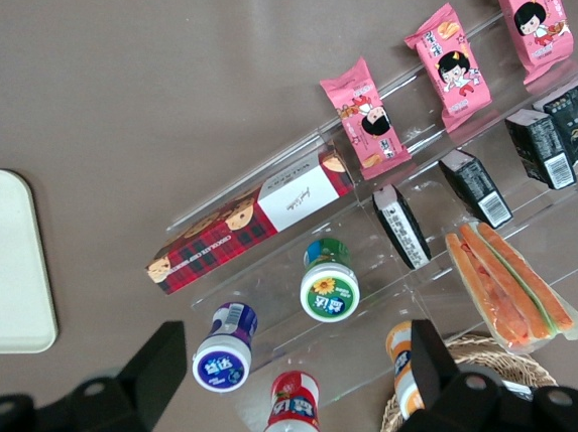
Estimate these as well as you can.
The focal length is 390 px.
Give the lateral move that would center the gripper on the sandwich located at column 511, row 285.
Roughly 15.5 centimeters to the right for the sandwich located at column 511, row 285.

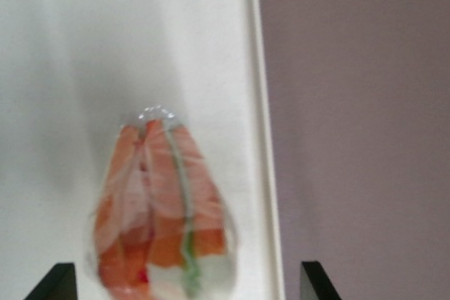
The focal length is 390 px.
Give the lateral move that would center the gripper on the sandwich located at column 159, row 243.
Roughly 1.3 centimeters to the left for the sandwich located at column 159, row 243.

